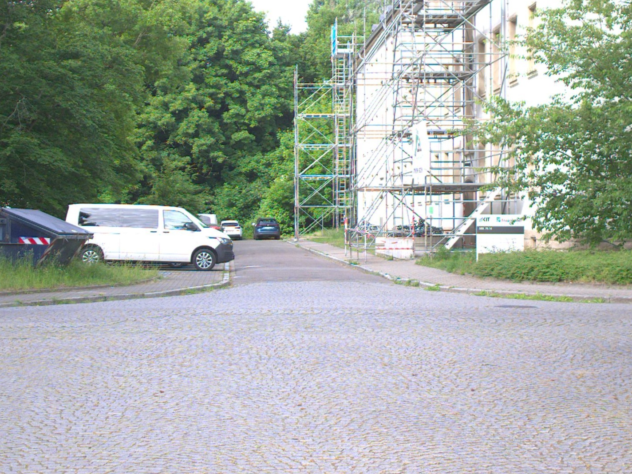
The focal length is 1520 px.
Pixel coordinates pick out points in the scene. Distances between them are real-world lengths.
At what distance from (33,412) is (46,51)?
184 ft

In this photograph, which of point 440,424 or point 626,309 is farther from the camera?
point 626,309

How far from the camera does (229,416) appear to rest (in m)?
11.4

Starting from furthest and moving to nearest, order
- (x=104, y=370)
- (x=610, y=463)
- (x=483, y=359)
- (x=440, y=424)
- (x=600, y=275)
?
(x=600, y=275) > (x=483, y=359) > (x=104, y=370) > (x=440, y=424) > (x=610, y=463)

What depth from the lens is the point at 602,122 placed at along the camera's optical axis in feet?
111

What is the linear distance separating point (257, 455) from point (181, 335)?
9544 mm

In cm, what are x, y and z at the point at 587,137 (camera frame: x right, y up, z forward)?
(590, 215, 3310)

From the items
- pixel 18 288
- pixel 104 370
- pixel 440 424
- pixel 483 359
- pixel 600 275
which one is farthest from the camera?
pixel 600 275

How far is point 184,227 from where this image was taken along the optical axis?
45715mm

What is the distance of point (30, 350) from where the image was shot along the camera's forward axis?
1671 centimetres

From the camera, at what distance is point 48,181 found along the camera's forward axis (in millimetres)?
62431

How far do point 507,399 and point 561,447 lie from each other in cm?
252

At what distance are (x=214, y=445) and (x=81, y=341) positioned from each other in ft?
26.9

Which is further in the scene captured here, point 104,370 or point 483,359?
point 483,359

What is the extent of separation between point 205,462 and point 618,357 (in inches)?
330

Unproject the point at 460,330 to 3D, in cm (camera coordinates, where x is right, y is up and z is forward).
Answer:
(189, -122, 1998)

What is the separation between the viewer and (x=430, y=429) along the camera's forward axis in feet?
35.5

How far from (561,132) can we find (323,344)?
1842 centimetres

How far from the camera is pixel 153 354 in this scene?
639 inches

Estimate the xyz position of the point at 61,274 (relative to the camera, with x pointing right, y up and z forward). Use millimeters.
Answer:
(-5301, -784, 31562)

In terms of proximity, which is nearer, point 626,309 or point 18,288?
point 626,309

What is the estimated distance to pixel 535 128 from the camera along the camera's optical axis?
3468cm

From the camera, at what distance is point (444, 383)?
44.8 feet
